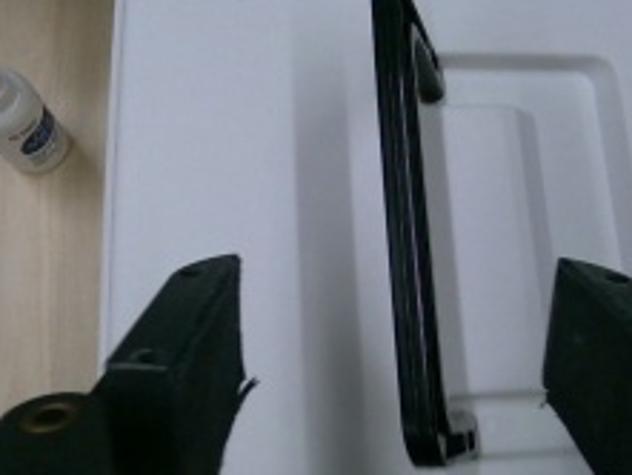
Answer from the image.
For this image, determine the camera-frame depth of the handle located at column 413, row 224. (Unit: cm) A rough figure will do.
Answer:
12
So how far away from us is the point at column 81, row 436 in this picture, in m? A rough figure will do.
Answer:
0.06
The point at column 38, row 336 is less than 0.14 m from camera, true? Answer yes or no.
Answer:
No
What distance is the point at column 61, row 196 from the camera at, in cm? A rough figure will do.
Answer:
31
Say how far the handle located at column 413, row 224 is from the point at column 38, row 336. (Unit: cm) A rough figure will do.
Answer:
23
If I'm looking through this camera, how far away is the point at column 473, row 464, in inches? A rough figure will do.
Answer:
6
